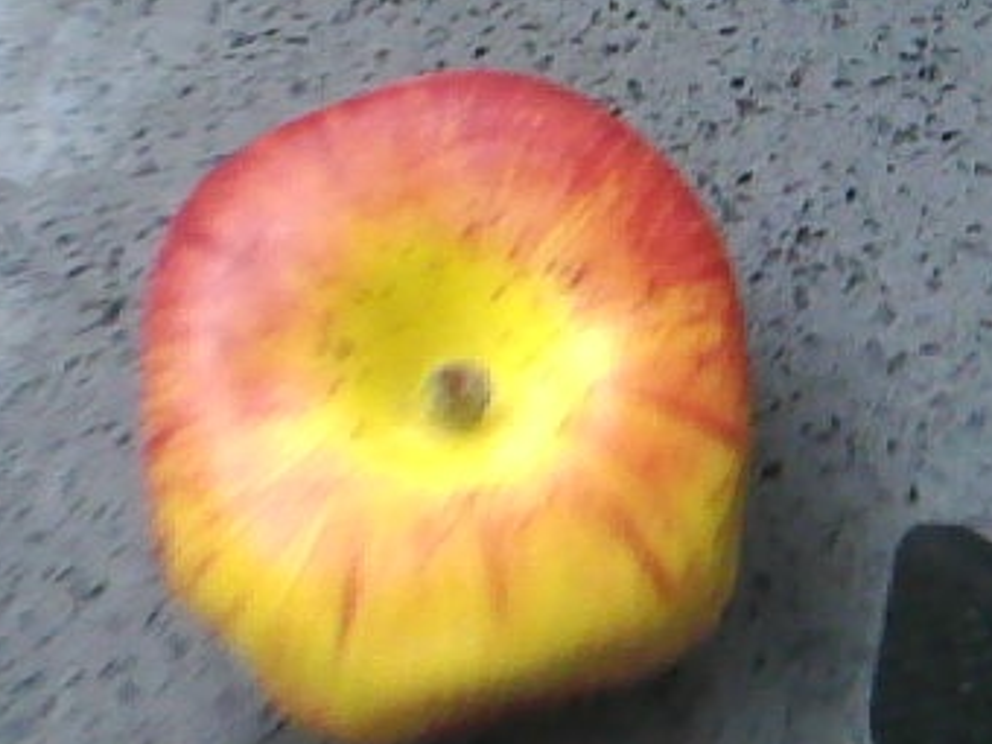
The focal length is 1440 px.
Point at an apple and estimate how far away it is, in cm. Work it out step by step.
Pixel: (447, 366)
Edges: (361, 94), (522, 706)
Apparent size = √((522 - 361)² + (706 - 94)²) = 633 px
True size ≈ 6.5 cm
Distance = focal length × true size / apparent size = 1440 × 6.5 / 633 = 14.8 cm
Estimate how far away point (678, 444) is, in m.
0.14
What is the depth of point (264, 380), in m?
0.14
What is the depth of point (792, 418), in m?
0.21
